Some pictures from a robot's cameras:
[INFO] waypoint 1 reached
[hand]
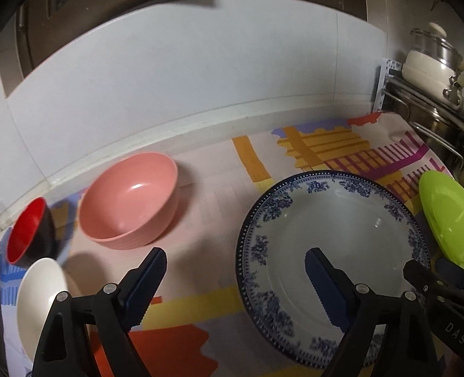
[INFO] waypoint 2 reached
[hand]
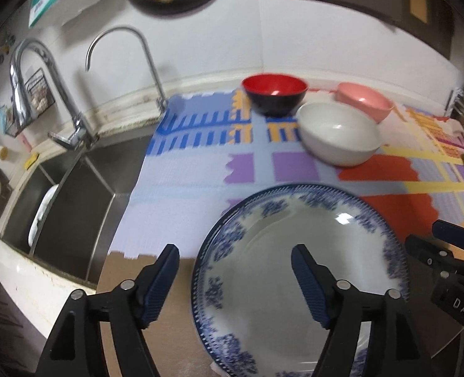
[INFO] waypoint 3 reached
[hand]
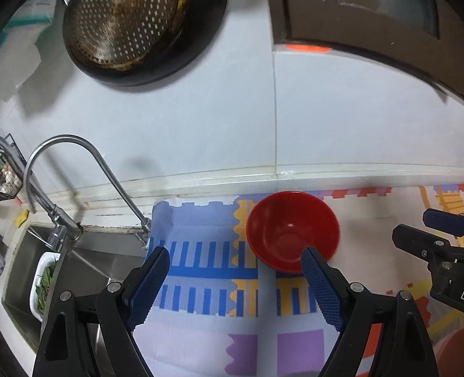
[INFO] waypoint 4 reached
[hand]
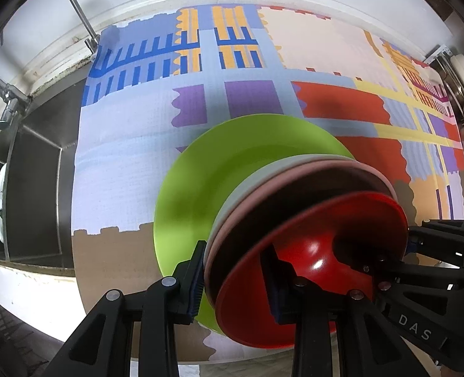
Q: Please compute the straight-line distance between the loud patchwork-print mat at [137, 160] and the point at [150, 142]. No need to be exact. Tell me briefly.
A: Close to 22 mm.
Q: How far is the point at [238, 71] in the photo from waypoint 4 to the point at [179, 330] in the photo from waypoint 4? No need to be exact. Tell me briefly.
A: Straight line: 297 mm.
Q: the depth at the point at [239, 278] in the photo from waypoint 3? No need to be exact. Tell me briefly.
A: About 236 mm.
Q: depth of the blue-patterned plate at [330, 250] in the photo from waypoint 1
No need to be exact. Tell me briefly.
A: It's about 153 mm away.
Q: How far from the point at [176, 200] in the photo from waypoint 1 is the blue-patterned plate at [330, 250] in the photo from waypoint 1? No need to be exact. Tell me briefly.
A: Best guess: 152 mm.
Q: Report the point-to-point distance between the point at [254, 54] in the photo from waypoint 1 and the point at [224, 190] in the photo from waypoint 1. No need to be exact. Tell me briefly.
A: About 197 mm, straight-line.
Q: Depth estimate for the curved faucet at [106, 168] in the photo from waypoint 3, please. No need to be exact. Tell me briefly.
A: That's 194 mm.
